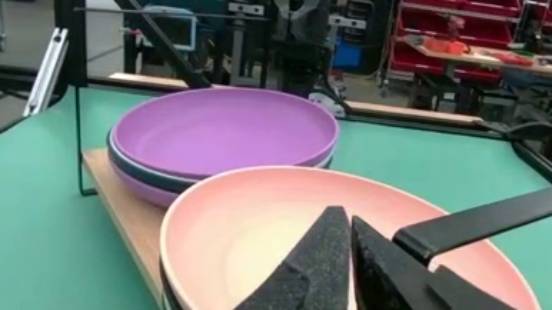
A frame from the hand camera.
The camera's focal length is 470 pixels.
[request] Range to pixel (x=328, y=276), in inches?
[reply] Somewhere near 2.8 in.
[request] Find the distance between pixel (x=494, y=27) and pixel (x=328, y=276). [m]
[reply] Around 4.433 m.
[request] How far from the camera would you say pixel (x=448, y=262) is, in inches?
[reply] It's about 11.1 in away.
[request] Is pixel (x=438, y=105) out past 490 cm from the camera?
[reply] No.
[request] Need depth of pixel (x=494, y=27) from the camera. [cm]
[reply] It's 391.4 cm away.
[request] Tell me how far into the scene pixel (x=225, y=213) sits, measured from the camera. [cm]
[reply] I'd say 27.4 cm.
